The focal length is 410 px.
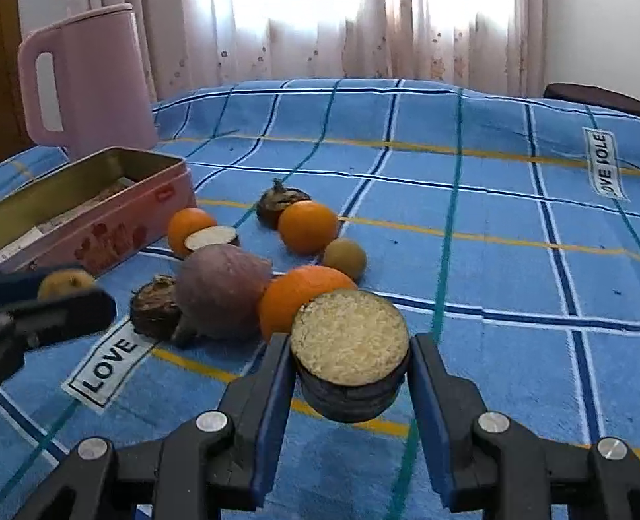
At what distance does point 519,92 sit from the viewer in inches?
77.11

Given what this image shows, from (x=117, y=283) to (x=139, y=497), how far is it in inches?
8.47

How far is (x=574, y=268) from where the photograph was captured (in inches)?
8.65

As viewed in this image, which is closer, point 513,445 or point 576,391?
point 513,445

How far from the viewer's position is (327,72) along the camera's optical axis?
1.32 meters

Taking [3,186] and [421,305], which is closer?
[421,305]

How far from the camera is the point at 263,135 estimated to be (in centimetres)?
47.4

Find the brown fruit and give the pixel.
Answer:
[63, 282]

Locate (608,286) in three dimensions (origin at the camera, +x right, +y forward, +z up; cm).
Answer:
(17.4, 20.0, -1.8)

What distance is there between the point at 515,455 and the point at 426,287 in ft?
0.54

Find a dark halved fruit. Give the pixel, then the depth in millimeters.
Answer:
(351, 347), 108 millimeters

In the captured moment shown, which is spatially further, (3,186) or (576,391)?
(3,186)

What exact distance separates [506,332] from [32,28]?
1282 mm

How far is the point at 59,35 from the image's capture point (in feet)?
1.26

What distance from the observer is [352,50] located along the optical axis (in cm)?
136.8

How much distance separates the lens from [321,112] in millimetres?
462

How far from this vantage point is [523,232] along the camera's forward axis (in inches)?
10.31

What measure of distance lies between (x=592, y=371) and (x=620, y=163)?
28.4cm

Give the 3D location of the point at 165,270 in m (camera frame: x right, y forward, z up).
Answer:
(-0.105, 0.261, -0.008)
